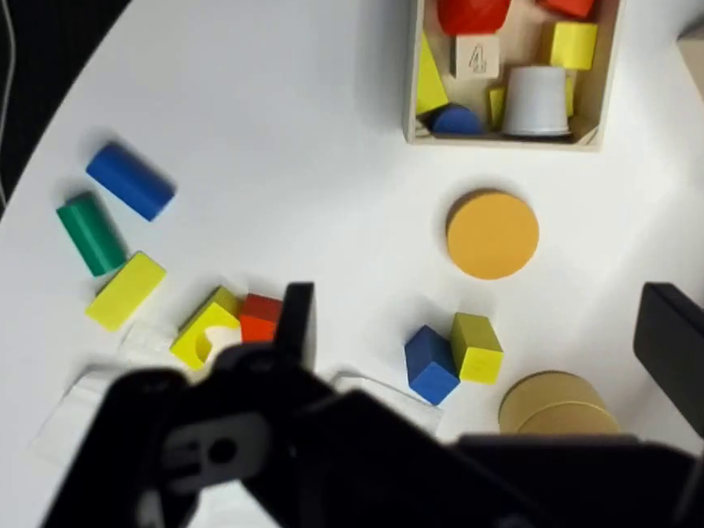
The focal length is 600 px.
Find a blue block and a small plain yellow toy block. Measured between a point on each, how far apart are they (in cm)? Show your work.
Blue block: pixel (427, 350), depth ~ 47.3 cm
Small plain yellow toy block: pixel (134, 282), depth ~ 48.0 cm
Offset across the image ~ 24.1 cm
Depth offset = 48.0 - 47.3 = 0.7 cm
Distance = sqrt(offset across the image**2 + depth offset**2) = sqrt(24.1**2 + 0.7**2) = 24.1 cm
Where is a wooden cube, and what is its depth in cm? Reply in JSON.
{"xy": [261, 309], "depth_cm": 48.4}
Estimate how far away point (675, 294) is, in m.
0.146
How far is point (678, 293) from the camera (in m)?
0.142
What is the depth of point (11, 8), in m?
1.101
